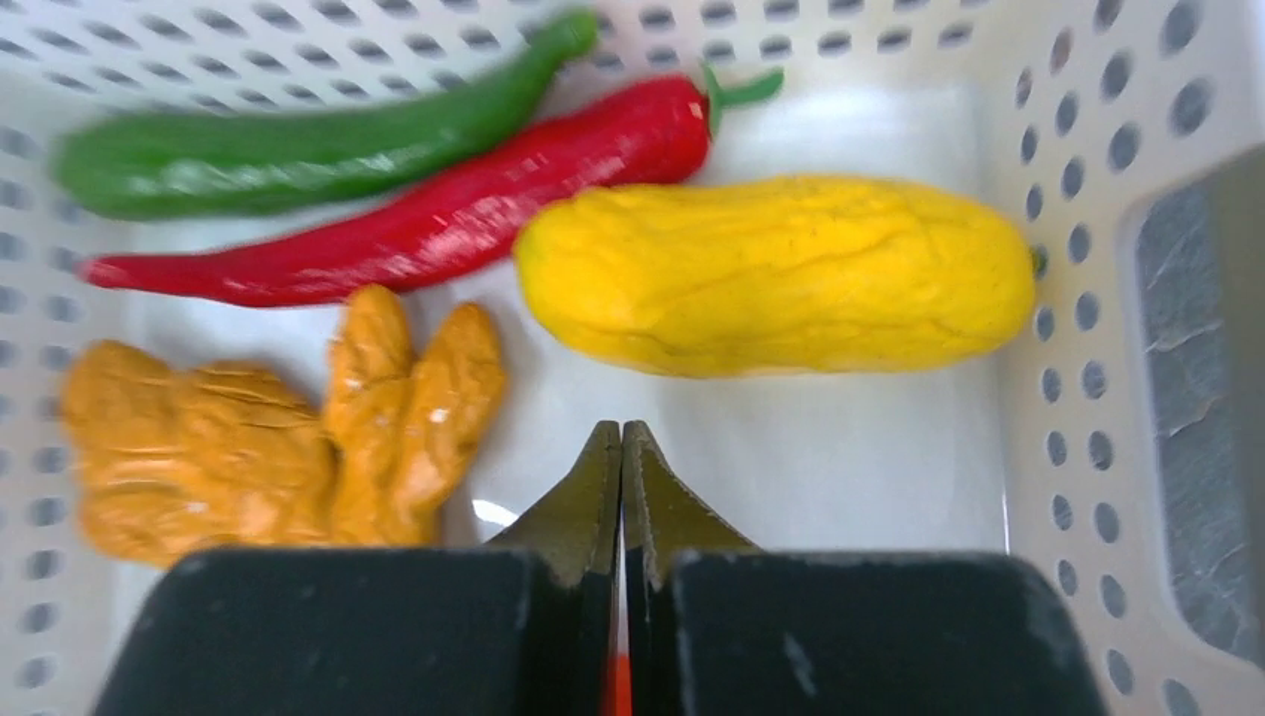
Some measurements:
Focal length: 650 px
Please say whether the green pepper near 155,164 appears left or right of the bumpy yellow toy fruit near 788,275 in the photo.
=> left
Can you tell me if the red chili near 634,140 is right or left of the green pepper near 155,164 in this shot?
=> right
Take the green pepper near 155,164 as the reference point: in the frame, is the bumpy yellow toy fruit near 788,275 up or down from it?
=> down
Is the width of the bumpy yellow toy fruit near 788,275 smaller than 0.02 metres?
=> no
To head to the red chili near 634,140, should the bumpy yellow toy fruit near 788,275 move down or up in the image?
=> up
